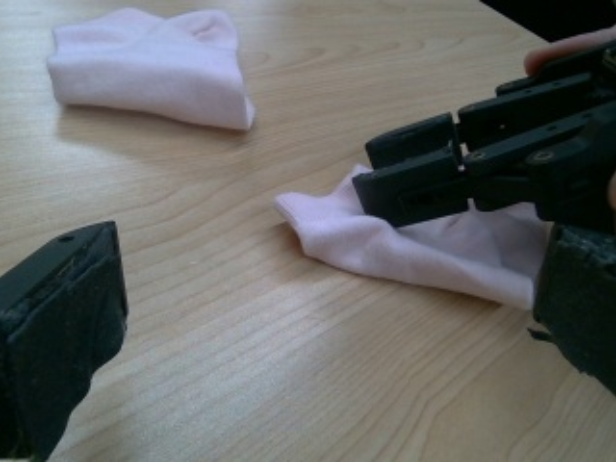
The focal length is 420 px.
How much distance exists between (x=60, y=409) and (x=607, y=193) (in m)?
0.153

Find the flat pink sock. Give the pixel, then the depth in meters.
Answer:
(418, 247), 0.165 meters

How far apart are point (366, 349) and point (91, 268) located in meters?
0.099

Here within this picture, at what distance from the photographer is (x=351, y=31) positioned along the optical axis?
1.094ft

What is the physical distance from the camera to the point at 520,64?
1.322 ft

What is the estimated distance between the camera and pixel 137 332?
0.123m

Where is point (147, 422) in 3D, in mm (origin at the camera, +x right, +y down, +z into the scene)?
(-43, 51, 108)

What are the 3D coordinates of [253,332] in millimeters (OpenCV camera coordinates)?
(-18, 33, 135)

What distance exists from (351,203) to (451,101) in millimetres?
168

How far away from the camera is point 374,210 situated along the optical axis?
0.164m

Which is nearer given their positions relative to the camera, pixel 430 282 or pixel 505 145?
pixel 505 145

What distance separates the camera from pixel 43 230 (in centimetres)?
13.6

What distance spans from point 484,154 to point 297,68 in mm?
159

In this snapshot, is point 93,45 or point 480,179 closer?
point 480,179

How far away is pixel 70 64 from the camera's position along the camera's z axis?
16.8 centimetres

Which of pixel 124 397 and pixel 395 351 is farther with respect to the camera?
pixel 395 351

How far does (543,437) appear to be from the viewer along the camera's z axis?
0.142m

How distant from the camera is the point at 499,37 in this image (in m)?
0.447
